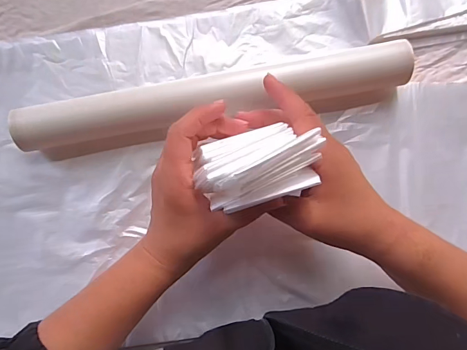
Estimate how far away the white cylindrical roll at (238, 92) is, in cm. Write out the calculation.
Endpoints: (10, 138), (415, 66)
True size ≈ 38.2 cm
Size in the image = √((415 − 10)² + (138 − 66)²) = 411 px
Focal length ≈ 370 px
Distance from the camera = focal length × true size / size in the image = 370 × 38.2 / 411 = 34.4 cm
